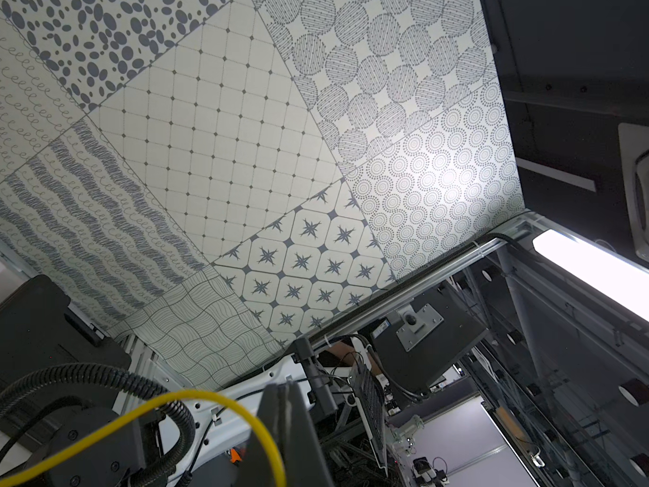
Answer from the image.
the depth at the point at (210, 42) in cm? Approximately 49.1 cm.
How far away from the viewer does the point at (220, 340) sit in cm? 78.4 cm from the camera.
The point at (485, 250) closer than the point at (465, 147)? No
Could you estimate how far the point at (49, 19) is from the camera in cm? It's 42.3 cm away.
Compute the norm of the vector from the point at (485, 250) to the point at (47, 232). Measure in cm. Around 95.4 cm, point to point.
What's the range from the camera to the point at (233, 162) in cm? The depth is 59.0 cm.
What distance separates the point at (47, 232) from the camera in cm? It's 56.4 cm away.
